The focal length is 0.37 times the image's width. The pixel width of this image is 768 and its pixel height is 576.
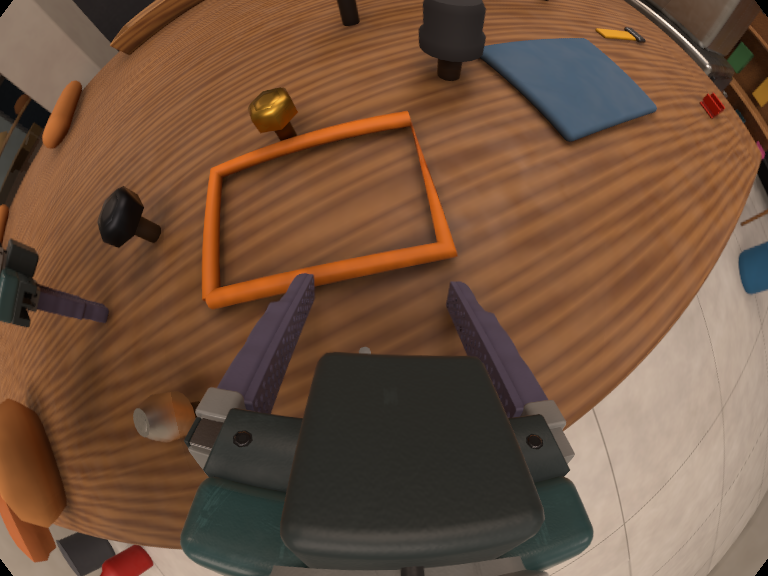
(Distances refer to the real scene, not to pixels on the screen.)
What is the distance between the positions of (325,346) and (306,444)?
159 millimetres

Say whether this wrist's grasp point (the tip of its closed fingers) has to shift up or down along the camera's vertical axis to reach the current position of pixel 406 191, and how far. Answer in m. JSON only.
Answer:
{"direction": "up", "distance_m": 0.073}

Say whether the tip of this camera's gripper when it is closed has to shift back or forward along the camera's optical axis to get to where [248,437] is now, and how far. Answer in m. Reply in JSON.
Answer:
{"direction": "back", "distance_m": 0.117}

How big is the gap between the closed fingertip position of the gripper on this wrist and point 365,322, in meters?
0.030

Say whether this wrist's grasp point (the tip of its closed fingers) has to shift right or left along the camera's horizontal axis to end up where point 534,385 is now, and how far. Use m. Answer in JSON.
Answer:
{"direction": "right", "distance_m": 0.054}

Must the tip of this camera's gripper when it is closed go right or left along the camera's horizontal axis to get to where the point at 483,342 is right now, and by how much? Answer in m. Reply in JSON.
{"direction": "right", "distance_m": 0.042}

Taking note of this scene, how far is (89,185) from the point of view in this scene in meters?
0.271

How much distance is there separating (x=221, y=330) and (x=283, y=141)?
0.534ft

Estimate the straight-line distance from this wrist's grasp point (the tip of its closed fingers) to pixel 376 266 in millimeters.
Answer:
18

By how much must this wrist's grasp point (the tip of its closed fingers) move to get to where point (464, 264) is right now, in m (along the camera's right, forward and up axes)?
(0.056, 0.019, 0.017)

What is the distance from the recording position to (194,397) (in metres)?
0.188

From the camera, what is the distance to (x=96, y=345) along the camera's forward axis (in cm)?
21.0

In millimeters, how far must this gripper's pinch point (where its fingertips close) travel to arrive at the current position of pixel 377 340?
37

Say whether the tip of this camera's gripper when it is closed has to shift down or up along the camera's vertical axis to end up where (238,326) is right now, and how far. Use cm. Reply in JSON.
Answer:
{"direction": "down", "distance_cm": 2.8}

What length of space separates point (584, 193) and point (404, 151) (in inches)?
6.19

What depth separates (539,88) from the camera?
197mm

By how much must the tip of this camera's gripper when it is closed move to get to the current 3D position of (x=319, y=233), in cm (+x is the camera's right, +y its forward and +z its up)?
(-4.6, 3.3, 4.1)

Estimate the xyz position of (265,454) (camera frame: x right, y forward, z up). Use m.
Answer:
(-0.025, 0.049, -0.035)

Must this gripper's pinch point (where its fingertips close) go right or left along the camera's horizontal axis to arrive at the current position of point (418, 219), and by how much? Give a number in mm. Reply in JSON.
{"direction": "right", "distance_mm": 26}

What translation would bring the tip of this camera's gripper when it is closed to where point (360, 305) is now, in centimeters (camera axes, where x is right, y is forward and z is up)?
(-1.4, 2.0, -1.0)
